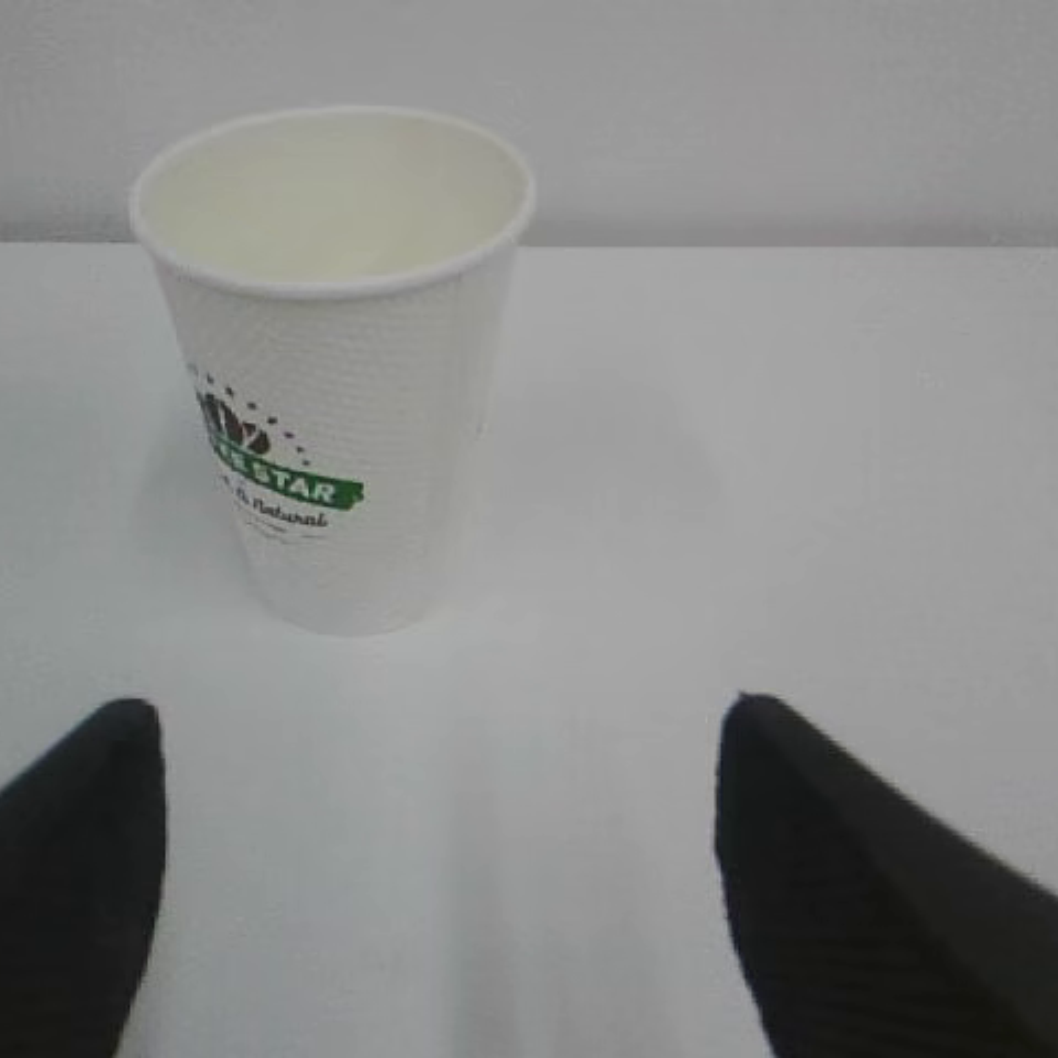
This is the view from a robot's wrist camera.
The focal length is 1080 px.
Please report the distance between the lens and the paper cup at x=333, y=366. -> 22.0 cm
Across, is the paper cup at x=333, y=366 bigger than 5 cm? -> Yes
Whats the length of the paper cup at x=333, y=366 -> 11.5 cm
